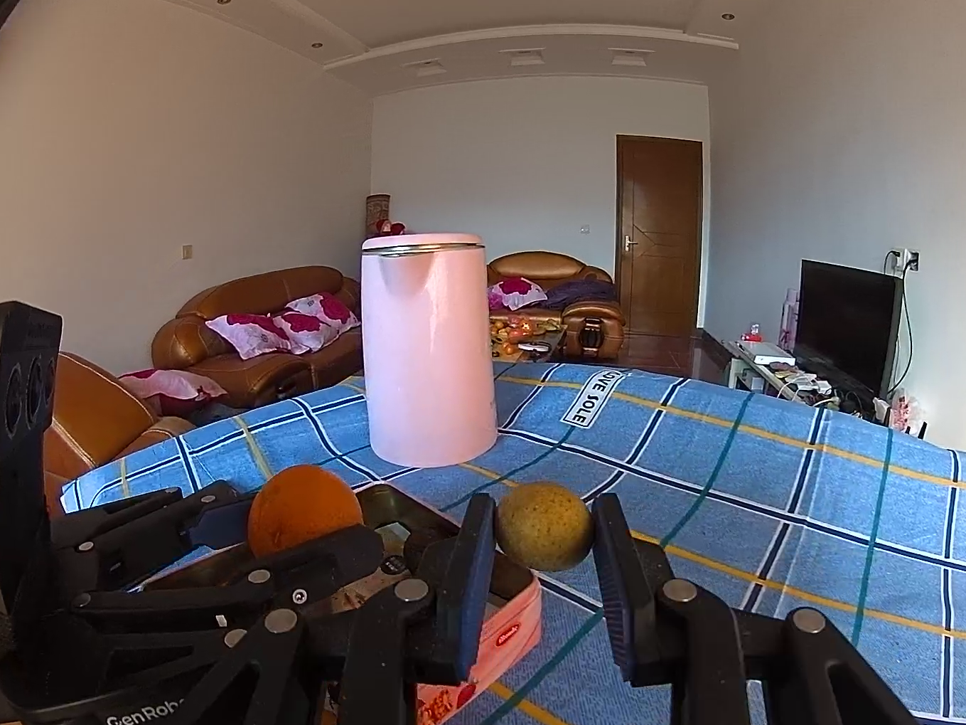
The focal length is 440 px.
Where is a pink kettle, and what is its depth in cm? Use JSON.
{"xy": [429, 376], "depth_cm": 38.3}
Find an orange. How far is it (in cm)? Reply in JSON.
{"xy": [303, 501], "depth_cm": 12.9}
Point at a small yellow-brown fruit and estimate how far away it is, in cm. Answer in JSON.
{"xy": [544, 527], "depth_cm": 10.6}
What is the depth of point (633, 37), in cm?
263.1
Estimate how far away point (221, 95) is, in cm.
186.1
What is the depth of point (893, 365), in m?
1.219
